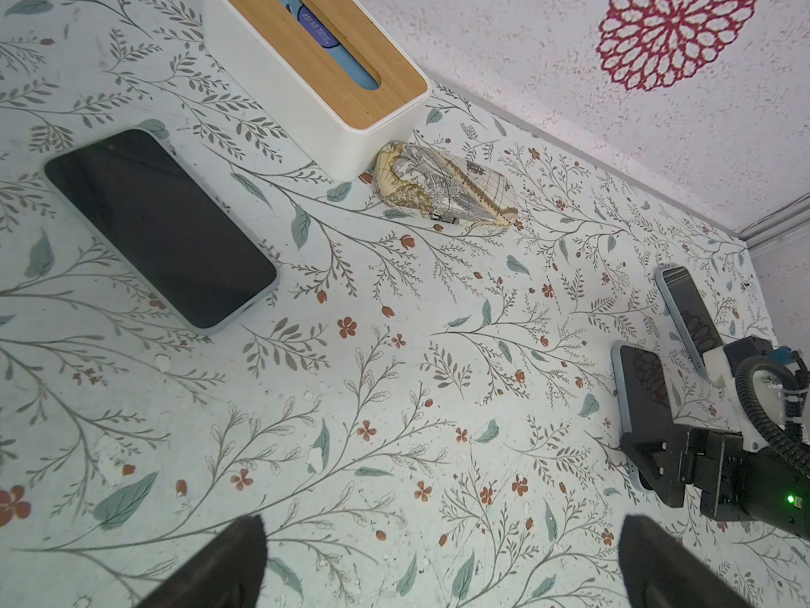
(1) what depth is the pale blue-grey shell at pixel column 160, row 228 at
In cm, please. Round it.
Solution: Estimated at 27 centimeters.
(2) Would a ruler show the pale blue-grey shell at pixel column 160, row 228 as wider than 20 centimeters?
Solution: No.
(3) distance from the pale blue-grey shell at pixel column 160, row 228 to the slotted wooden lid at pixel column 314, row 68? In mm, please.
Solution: Close to 167 millimeters.
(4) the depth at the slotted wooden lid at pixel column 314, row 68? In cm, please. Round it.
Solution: It's 31 centimeters away.
